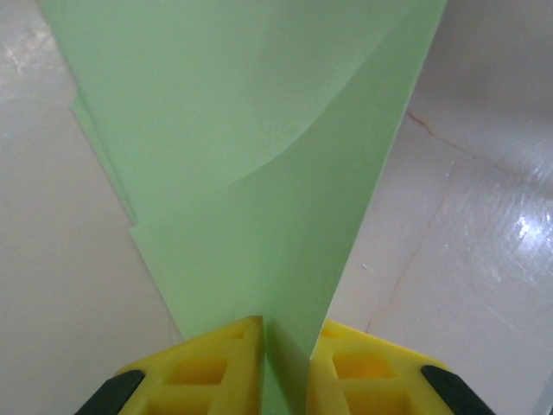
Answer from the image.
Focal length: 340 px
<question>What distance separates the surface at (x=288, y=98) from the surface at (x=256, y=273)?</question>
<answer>2 inches</answer>
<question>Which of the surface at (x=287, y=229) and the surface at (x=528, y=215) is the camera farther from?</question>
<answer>the surface at (x=528, y=215)</answer>
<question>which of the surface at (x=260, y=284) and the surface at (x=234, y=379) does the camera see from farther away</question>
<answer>the surface at (x=260, y=284)</answer>
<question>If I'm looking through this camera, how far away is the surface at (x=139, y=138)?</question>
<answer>4 inches</answer>
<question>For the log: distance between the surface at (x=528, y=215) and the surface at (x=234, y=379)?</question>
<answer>6 inches</answer>
